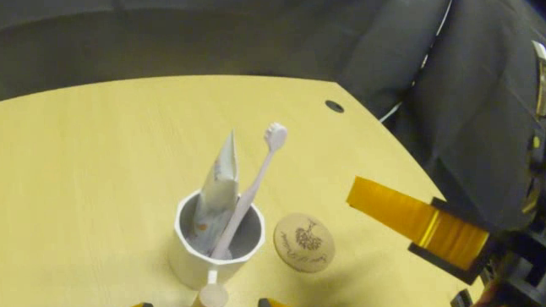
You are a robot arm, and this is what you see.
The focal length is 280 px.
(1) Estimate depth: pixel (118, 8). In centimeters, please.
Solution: 42.7 cm
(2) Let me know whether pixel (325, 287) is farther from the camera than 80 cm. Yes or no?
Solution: no
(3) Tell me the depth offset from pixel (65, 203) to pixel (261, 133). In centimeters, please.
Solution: 26.7 cm
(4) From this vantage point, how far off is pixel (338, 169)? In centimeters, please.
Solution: 53.1 cm
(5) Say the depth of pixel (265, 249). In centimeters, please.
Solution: 33.4 cm
